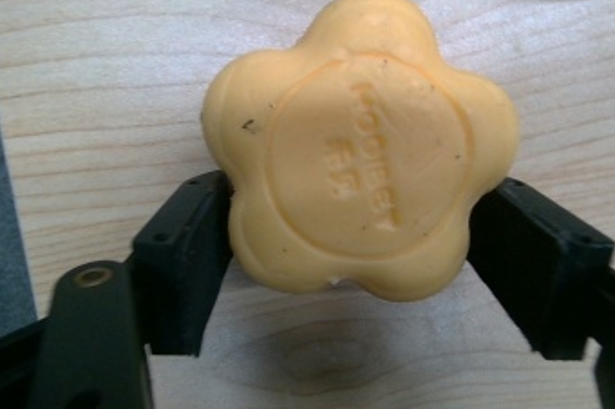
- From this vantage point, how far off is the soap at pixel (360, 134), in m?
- Around 0.07 metres.
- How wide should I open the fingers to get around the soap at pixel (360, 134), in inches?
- Somewhere near 2 inches.
